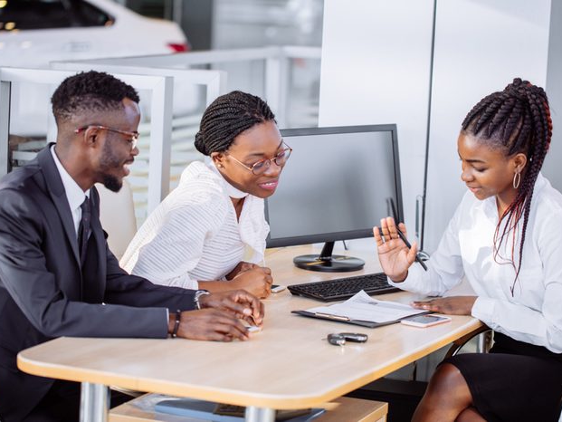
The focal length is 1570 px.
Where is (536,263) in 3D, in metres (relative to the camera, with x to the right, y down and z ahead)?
(0.66, 0.13, 4.05)

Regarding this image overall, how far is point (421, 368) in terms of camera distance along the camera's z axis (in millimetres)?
5585

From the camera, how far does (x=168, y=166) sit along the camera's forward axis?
522 cm

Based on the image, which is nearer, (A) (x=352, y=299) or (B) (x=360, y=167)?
(A) (x=352, y=299)

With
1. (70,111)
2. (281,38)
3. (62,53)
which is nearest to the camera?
(70,111)

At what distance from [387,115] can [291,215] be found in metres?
0.86

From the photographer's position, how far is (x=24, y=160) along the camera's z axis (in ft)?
17.9

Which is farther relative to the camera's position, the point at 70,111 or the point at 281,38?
the point at 281,38

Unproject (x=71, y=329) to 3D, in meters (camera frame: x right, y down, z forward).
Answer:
(-0.45, 0.25, 3.37)

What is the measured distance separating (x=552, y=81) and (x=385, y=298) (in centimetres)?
133

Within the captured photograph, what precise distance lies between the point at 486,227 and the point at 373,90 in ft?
4.92

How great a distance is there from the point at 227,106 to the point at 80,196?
78 cm

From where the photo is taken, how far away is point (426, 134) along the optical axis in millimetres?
5600

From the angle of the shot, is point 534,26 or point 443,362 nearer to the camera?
point 443,362

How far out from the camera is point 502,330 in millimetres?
3989

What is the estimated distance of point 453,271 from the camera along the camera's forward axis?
4500mm

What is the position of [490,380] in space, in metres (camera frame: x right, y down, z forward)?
(0.52, 0.42, 3.90)

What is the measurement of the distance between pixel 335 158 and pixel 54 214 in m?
1.80

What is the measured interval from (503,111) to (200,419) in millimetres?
1243

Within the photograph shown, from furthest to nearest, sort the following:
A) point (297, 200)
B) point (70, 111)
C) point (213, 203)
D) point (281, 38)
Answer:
point (281, 38) → point (297, 200) → point (213, 203) → point (70, 111)

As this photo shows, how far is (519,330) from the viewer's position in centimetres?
394

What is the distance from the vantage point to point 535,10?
5.34 m

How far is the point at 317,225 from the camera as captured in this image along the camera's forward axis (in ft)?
16.6
